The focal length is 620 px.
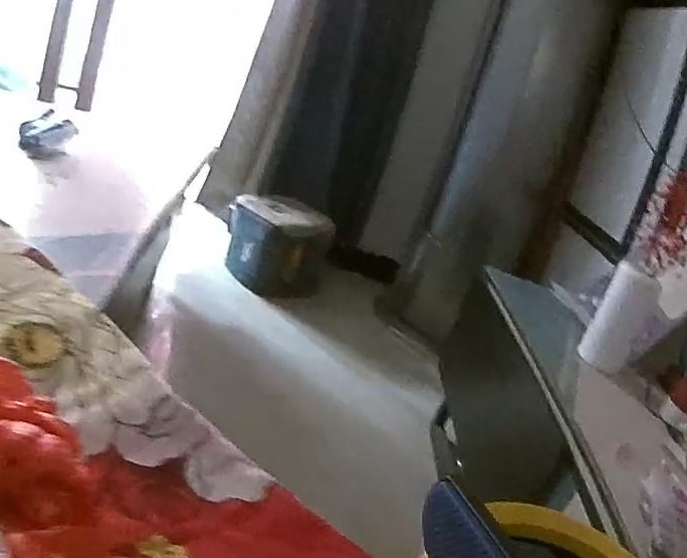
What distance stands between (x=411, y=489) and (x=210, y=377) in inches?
21.11

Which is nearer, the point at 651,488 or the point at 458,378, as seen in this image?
the point at 651,488

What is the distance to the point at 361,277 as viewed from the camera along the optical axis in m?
2.288

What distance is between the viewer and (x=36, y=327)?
34.1 cm

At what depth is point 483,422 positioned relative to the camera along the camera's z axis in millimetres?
1170

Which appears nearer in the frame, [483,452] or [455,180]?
[483,452]

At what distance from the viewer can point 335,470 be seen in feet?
4.185

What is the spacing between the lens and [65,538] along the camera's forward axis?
0.591 ft

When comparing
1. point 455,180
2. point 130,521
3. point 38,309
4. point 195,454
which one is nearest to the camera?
point 130,521

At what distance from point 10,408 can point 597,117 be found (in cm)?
200.8

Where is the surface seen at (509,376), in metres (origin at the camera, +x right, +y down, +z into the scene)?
(0.315, 0.174, 1.116)

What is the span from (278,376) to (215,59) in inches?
66.74

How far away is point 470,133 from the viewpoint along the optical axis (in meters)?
1.859

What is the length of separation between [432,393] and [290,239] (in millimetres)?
614

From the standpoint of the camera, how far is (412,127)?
2.101m

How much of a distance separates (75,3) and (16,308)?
2.266m

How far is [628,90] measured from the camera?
1701 millimetres

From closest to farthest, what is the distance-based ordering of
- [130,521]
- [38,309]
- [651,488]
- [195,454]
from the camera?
[130,521] → [195,454] → [38,309] → [651,488]

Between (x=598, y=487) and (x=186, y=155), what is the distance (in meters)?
1.235

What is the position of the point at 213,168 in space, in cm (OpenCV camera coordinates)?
(-44.4, -38.8, 210.0)

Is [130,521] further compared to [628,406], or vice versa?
[628,406]

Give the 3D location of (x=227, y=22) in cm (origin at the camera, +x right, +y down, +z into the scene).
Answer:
(-48.2, -118.5, 264.4)

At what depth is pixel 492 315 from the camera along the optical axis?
1.293 meters
